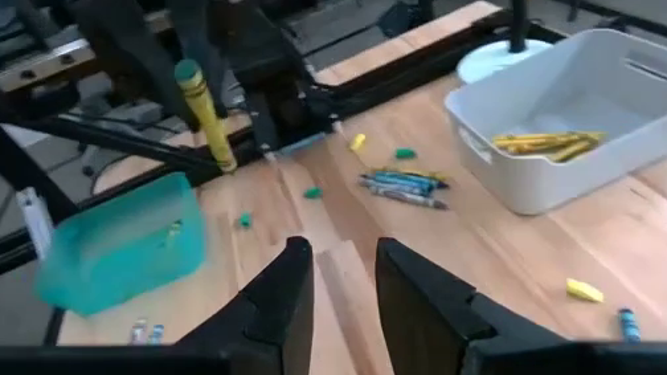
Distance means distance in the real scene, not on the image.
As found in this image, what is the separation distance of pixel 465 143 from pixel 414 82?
0.219 metres

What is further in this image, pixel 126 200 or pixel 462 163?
pixel 126 200

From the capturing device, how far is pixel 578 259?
0.375 m

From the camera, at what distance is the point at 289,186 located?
0.564m

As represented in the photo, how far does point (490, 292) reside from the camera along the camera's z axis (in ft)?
1.237

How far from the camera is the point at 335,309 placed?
1.341ft

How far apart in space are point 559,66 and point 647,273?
24.4cm

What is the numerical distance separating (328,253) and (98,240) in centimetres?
33.2

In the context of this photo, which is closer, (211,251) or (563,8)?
(211,251)

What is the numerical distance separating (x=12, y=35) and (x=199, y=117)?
10.8 centimetres

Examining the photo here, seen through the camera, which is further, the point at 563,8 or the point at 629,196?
the point at 563,8

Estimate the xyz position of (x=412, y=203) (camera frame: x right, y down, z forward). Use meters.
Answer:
(0.086, 0.017, 0.479)

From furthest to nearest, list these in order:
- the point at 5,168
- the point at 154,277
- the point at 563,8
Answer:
the point at 563,8 > the point at 5,168 > the point at 154,277

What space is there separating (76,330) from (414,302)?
0.536 metres

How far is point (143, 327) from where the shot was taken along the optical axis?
18.01 inches

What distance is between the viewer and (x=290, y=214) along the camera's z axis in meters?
0.524

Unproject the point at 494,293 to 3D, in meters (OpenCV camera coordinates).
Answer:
(0.137, 0.090, 0.375)

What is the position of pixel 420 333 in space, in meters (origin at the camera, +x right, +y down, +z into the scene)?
(0.015, 0.026, 0.076)

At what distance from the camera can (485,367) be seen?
0.182 ft

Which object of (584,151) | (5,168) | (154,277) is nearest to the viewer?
(584,151)

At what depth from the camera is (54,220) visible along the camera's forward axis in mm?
580

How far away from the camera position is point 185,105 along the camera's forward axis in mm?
182

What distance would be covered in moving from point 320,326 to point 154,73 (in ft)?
0.943
